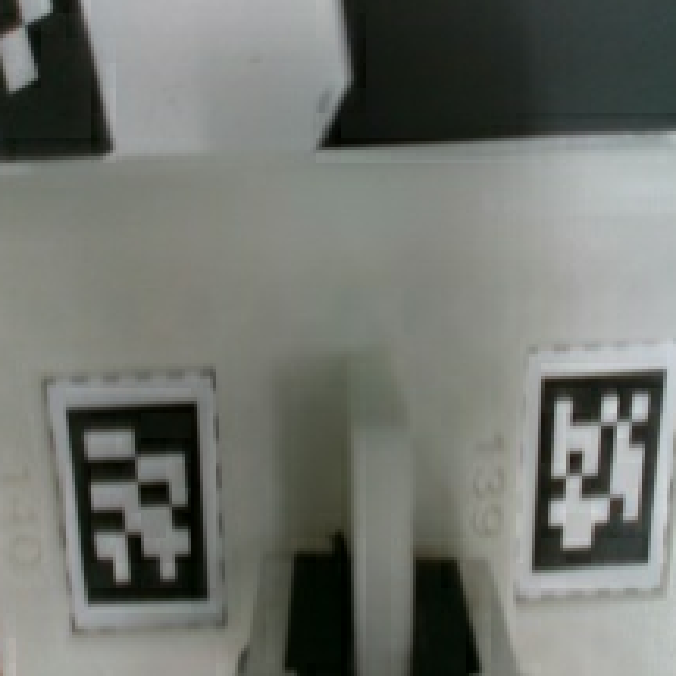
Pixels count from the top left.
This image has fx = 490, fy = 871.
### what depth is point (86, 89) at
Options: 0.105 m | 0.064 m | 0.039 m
0.105 m

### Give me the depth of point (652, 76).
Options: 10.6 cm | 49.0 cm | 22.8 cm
10.6 cm

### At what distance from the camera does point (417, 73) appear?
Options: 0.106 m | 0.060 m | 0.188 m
0.106 m

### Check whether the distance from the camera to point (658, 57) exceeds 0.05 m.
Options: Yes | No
Yes

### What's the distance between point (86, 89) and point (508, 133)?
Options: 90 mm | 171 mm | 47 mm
90 mm

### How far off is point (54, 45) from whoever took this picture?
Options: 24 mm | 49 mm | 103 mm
103 mm

